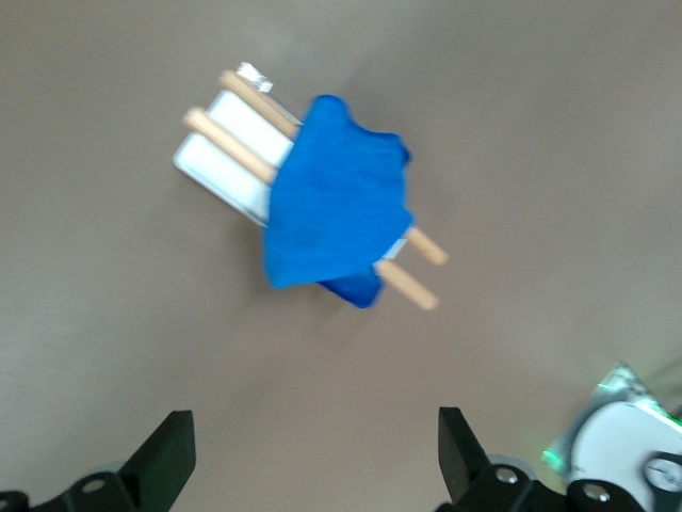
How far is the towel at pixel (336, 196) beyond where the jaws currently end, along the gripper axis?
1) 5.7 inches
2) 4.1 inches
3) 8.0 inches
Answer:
1)
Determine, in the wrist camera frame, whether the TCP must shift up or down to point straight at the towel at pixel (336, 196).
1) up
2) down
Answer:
1)
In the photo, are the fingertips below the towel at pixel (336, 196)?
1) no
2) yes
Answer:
2)
